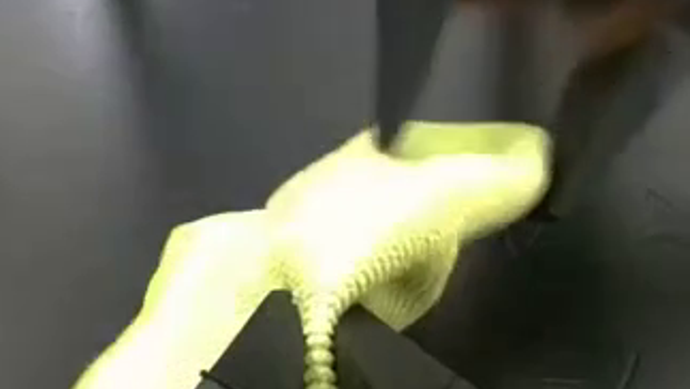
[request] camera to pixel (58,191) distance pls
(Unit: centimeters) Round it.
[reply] approx. 29 cm
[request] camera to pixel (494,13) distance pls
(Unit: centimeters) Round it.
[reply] approx. 34 cm
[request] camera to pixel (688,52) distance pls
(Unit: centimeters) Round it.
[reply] approx. 18 cm
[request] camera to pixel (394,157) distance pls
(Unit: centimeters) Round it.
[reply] approx. 17 cm
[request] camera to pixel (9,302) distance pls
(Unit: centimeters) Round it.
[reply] approx. 25 cm
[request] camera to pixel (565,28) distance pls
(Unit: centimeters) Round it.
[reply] approx. 33 cm
